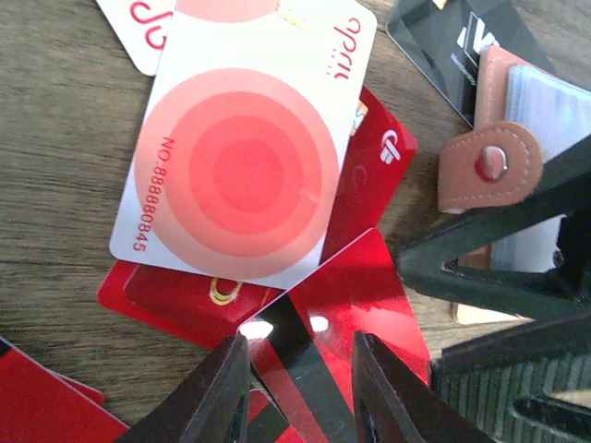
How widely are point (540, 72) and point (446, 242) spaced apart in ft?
0.276

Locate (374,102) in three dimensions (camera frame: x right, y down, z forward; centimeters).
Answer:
(2.3, -3.8, 11.2)

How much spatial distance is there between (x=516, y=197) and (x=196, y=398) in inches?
3.46

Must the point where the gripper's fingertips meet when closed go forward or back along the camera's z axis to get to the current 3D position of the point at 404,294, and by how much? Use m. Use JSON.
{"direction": "forward", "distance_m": 0.028}

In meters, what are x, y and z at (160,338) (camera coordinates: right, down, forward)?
(-0.034, 0.028, 0.088)

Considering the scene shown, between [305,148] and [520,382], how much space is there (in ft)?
0.239

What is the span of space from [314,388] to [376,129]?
0.081 metres

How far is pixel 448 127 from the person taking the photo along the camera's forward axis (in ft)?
0.426

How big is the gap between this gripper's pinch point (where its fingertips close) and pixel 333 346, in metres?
0.018

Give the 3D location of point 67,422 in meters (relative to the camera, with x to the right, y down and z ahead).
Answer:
(-0.050, 0.043, 0.077)

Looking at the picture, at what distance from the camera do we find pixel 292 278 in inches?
4.00

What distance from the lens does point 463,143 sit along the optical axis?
0.109 m

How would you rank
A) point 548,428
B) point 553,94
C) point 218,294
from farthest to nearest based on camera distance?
point 553,94 → point 218,294 → point 548,428

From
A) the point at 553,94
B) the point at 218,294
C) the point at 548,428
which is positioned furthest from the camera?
the point at 553,94

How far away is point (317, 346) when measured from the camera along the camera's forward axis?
107 millimetres

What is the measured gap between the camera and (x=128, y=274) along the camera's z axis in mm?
83

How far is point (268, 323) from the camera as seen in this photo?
9.9 centimetres

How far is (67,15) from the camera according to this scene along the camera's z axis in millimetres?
75

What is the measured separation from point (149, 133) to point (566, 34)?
18.6 cm

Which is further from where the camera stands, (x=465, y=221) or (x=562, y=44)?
(x=562, y=44)

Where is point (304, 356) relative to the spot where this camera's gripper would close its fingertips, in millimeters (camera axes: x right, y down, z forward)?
(1, 4, 10)

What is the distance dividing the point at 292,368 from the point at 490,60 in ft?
0.422

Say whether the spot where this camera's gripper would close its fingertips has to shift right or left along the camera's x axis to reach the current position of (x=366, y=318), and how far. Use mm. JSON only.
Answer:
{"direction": "right", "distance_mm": 21}

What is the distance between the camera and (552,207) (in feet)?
0.341

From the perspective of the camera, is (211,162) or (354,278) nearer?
(211,162)

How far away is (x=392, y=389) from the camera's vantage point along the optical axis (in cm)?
6.4

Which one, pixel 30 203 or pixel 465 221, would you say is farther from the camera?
pixel 465 221
